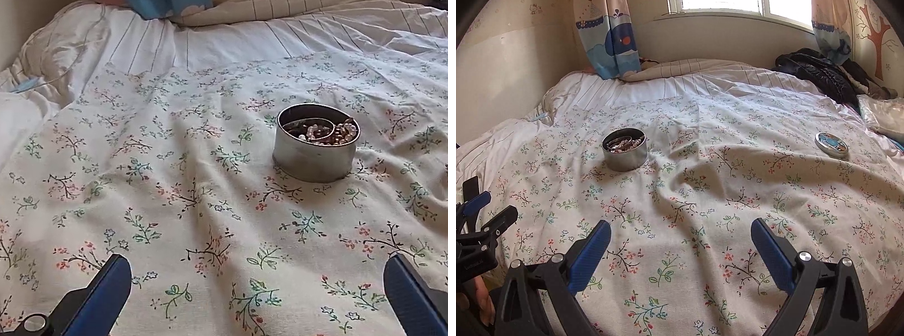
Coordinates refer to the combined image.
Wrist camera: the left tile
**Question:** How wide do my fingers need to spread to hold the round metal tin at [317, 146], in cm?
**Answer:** Approximately 9.1 centimetres

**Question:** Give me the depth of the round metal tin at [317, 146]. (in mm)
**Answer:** Approximately 322 millimetres

